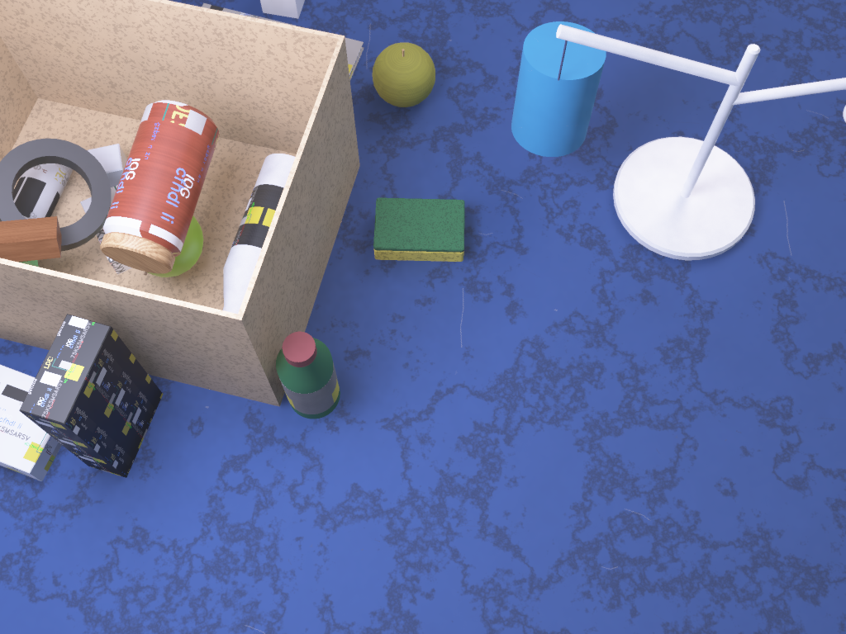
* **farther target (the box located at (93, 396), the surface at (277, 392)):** The surface at (277, 392)
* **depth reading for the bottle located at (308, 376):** 873 millimetres
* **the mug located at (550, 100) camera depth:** 914 millimetres
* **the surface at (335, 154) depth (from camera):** 960 millimetres
